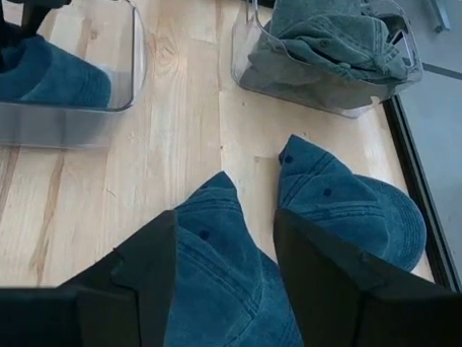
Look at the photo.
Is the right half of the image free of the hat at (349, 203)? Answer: no
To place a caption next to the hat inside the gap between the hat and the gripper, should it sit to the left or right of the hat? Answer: left
